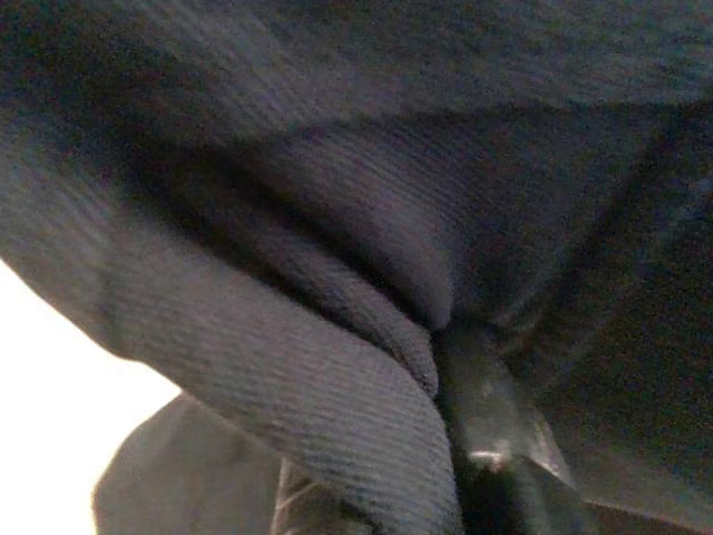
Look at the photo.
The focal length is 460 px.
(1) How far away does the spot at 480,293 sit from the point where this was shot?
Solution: It's 7.2 cm away.
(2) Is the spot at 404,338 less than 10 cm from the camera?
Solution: yes
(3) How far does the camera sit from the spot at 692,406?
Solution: It's about 7.5 cm away.
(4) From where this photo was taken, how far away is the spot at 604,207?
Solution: Roughly 6.4 cm from the viewpoint.
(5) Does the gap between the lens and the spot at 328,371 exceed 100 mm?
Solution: no
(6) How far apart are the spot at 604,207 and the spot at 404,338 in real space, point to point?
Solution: Around 3.4 cm, point to point.
